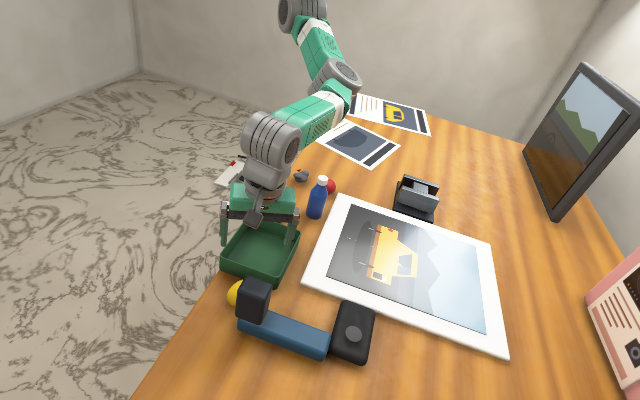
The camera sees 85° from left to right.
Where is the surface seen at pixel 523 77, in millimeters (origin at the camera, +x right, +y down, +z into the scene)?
(1403, -845, 2410)

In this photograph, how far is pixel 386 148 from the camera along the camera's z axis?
1.393 m

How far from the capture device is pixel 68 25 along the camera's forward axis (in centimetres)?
241.0

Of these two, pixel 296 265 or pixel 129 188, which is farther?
pixel 129 188

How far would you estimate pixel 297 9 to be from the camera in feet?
3.141

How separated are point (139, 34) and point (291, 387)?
332.8cm

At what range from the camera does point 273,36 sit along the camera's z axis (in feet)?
8.902

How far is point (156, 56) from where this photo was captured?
3.085 meters

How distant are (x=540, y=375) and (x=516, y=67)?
226.0 cm

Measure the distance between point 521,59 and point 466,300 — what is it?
2.170 m

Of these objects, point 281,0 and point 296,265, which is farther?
point 281,0

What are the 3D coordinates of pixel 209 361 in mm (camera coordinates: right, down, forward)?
(-197, 288, 623)

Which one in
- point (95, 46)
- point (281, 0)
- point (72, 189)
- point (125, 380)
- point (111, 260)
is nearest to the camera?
point (281, 0)

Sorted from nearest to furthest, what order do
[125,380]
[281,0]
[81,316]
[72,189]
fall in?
[281,0] → [125,380] → [81,316] → [72,189]

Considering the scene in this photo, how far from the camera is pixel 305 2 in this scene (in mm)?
964

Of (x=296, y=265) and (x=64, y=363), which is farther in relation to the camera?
(x=64, y=363)

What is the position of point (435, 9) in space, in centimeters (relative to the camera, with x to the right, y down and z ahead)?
(76.9, -126.8, 232.8)

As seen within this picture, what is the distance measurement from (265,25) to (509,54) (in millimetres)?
1764

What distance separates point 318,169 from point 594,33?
80.70 inches

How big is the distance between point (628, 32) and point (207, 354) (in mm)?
2347

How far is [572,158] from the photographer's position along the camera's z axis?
1.211m

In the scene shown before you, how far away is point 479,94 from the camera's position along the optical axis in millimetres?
2546

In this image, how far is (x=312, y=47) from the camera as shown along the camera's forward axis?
872 millimetres
